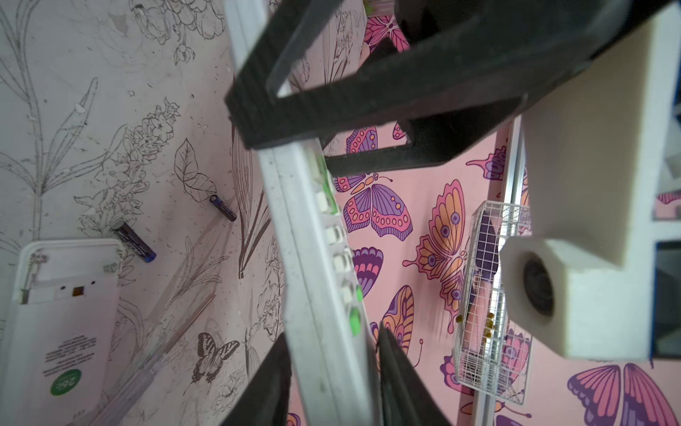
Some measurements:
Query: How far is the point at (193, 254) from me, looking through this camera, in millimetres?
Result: Estimated at 270 millimetres.
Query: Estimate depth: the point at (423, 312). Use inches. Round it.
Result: 22 inches.
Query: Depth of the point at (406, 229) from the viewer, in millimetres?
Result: Close to 592 millimetres.
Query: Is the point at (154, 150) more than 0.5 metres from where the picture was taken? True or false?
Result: False.
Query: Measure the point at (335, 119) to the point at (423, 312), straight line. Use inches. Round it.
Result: ~23 inches
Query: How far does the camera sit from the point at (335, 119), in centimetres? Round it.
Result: I'd say 6 centimetres.
